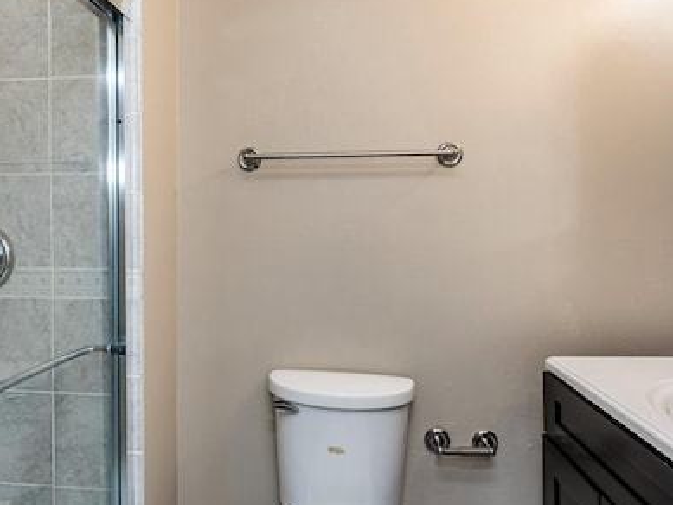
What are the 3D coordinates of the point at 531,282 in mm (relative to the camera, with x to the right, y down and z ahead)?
(537, 84, 1538)

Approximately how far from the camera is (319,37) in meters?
1.50

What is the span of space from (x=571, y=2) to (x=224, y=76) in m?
0.99

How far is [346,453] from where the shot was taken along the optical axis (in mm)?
1386

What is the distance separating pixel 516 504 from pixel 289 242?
98 cm

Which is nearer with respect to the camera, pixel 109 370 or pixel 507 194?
pixel 109 370

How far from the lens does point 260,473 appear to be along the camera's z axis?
155 cm

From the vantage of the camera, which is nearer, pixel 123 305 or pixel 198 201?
pixel 123 305

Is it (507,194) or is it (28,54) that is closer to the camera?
(28,54)

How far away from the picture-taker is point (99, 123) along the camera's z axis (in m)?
1.26

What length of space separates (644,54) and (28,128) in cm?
166

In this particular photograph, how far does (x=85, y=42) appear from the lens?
1.24 m

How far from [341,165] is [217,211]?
0.40 meters

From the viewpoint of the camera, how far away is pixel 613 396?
109 centimetres

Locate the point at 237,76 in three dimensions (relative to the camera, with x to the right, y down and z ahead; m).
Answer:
(-0.30, -0.52, 1.51)

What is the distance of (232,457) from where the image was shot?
1545 millimetres

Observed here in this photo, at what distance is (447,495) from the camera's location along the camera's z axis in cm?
155

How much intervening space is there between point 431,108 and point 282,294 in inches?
27.1

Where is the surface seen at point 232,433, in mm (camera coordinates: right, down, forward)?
(-321, 547, 1545)

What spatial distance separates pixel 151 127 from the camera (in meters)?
1.29

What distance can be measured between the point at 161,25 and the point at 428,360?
1.20 m
